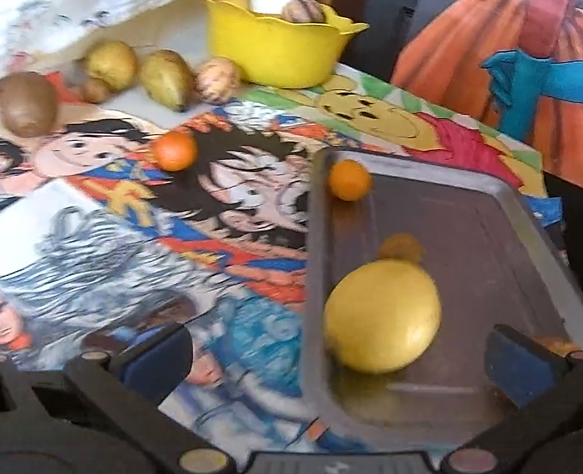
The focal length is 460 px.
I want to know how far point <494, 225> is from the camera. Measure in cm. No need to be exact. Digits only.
38
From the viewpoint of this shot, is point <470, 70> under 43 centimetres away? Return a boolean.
False
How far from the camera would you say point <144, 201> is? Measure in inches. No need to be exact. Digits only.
12
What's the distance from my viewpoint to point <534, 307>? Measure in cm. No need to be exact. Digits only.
29
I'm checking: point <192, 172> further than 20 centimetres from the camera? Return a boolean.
True
